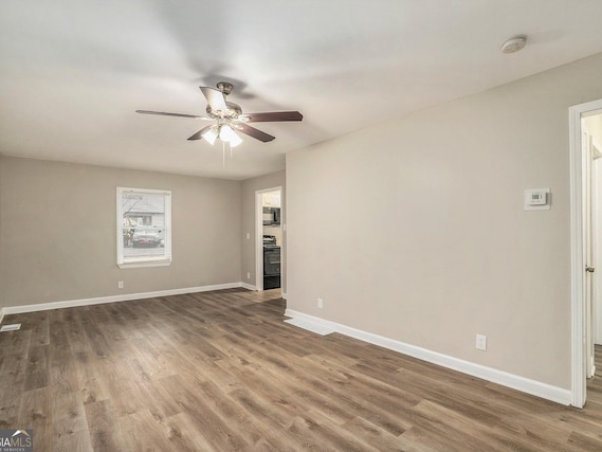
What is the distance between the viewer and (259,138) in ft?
9.89

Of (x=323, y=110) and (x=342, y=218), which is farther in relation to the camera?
(x=342, y=218)

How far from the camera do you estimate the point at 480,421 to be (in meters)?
2.11

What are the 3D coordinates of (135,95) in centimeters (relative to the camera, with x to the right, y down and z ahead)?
(-143, -113, 277)

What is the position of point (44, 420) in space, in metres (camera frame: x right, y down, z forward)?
(-1.73, 1.32, 2.17)

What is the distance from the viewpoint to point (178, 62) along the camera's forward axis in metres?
2.25

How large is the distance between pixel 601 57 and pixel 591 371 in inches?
98.3

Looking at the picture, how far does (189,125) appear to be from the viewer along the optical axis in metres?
3.59

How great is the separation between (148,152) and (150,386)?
3409mm

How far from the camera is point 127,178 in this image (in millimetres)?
6014

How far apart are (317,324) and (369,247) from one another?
1.38 m

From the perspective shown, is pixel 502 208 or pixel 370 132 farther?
pixel 370 132

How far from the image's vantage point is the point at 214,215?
713 centimetres

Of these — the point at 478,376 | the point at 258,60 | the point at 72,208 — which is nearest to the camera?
the point at 258,60

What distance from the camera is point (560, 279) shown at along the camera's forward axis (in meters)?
2.32

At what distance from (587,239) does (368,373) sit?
2113 mm

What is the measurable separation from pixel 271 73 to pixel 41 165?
16.3 feet

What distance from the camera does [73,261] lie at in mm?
5512

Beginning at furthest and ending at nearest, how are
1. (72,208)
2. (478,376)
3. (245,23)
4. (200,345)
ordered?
(72,208), (200,345), (478,376), (245,23)

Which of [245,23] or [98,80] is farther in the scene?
[98,80]

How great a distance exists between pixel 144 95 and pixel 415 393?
3.32m

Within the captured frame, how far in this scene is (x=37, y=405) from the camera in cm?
236

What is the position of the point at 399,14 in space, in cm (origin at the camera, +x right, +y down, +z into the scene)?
(55, -118, 177)
